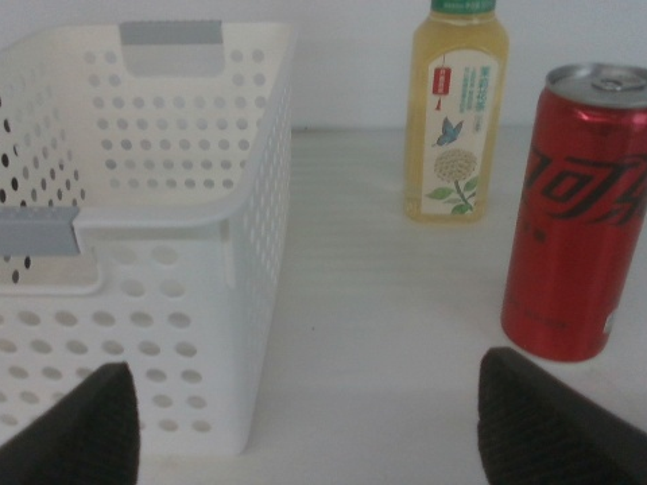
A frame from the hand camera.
A sideways reach starts at the dustbin at (173, 214) and ends at the can at (592, 214). Which image direction is that, right or left?
(a) left
(b) right
Answer:
b
Moving the dustbin at (173, 214) and the yellow bottle at (454, 121) only sideways so that one eclipses the other as seen from the camera, which does the eclipsing, the yellow bottle at (454, 121) or the dustbin at (173, 214)?
(a) the dustbin
(b) the yellow bottle
Answer:
a
If sunlight bounced off a mirror at the can at (592, 214) and landed on the dustbin at (173, 214), which way in the frame would the reflected light travel, right or left?
(a) left
(b) right
Answer:
a
If the yellow bottle at (454, 121) and the dustbin at (173, 214) were towed in a line straight toward the camera, would the dustbin at (173, 214) be in front?
(a) yes
(b) no
Answer:
a
